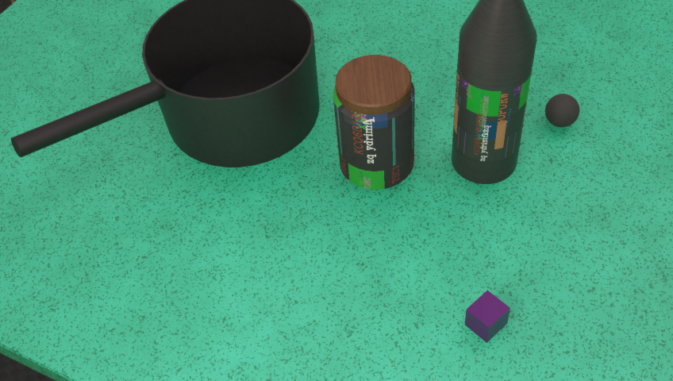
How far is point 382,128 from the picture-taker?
83.6 cm

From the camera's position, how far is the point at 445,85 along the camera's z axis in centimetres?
102.2

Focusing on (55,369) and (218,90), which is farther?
(218,90)

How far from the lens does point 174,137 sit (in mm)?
975

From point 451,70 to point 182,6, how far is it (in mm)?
350

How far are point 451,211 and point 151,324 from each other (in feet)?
1.14

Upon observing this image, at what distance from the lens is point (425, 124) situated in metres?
0.98

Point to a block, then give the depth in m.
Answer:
(486,316), 0.773 m

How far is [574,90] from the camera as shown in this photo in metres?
1.00

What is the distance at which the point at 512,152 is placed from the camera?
886 mm

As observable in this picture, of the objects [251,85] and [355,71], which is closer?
[355,71]

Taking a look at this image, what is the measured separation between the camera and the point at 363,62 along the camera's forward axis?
85.8 cm

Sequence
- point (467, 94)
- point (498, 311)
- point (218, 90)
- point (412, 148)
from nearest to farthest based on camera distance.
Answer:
point (498, 311)
point (467, 94)
point (412, 148)
point (218, 90)

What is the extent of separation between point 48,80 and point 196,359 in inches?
19.31

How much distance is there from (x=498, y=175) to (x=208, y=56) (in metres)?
0.41

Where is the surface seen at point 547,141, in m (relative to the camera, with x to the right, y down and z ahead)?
(0.250, -0.058, 0.950)

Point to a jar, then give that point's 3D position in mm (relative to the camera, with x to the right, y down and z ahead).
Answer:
(374, 121), at (40, -72, 828)

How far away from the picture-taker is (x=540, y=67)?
3.383ft

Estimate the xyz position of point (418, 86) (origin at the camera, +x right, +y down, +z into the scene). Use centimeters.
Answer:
(10.5, -13.3, 102.5)
